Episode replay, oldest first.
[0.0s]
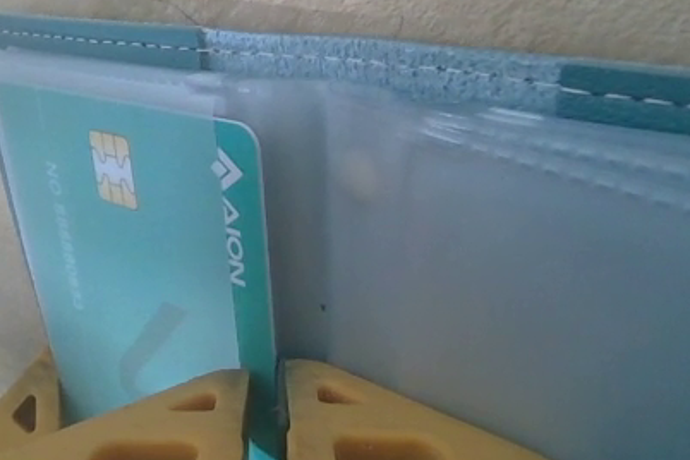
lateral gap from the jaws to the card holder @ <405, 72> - Right 14mm.
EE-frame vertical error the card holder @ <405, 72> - Up 48mm.
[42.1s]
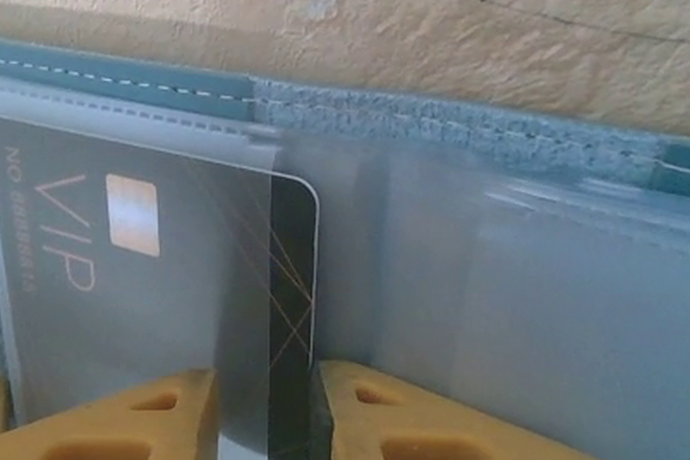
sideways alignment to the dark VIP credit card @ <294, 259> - Right 3mm.
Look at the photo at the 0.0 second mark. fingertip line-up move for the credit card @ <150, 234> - Left 17mm, then up 18mm.
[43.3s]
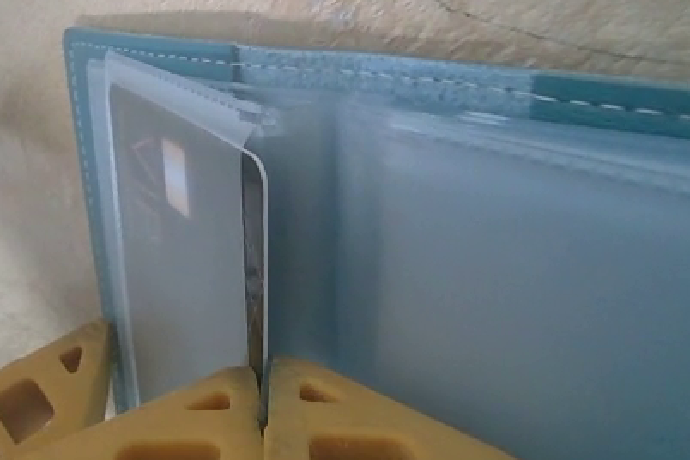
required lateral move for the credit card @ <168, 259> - Left.
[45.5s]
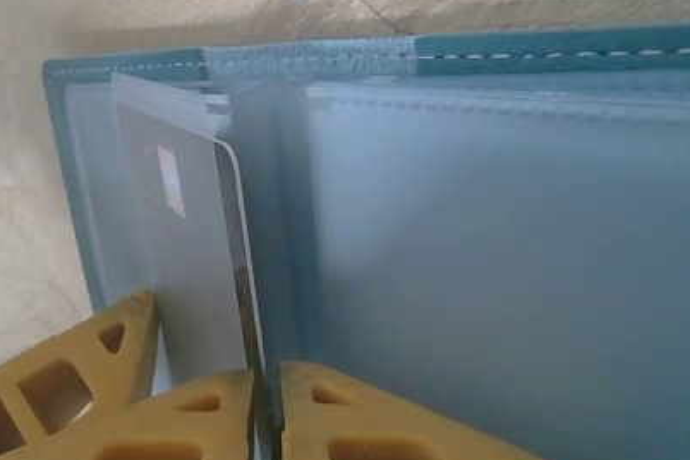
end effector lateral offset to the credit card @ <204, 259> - Left 11mm.
